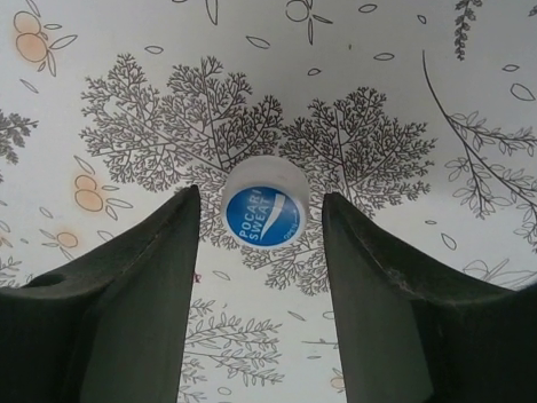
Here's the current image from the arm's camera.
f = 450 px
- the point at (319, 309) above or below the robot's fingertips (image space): below
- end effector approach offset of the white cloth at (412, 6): 0.031 meters
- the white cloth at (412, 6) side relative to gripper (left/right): right
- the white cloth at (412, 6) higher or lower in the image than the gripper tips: higher
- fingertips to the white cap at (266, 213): 0.017 meters
